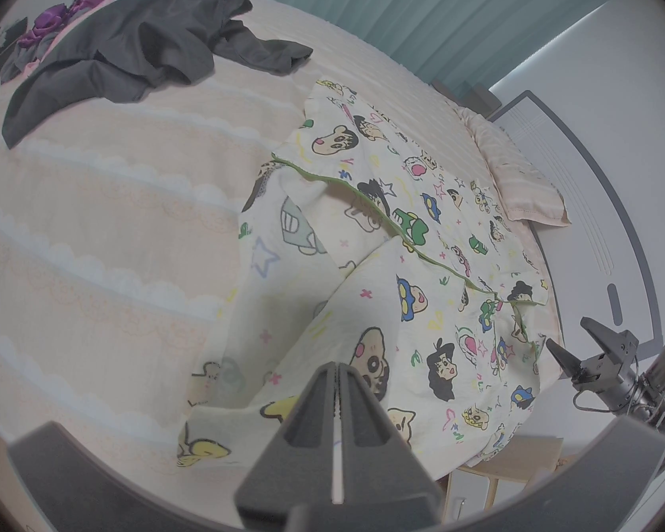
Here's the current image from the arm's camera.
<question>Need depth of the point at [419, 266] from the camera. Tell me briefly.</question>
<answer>The point at [419, 266] is at a depth of 202 mm.</answer>
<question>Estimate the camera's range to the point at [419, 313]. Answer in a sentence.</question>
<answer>Relative to the camera, the point at [419, 313] sits at a depth of 186 mm.</answer>
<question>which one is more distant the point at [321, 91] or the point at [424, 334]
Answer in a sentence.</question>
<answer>Checking the point at [321, 91] against the point at [424, 334], the farther from the camera turns out to be the point at [321, 91].</answer>
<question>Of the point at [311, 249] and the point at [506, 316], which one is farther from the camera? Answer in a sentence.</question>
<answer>Of the pair the point at [506, 316] and the point at [311, 249], the one farther out is the point at [506, 316].</answer>
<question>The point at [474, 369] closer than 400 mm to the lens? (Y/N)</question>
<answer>Y</answer>
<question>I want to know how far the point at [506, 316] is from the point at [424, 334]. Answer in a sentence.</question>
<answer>The direct distance between the point at [506, 316] and the point at [424, 334] works out to 223 mm.</answer>
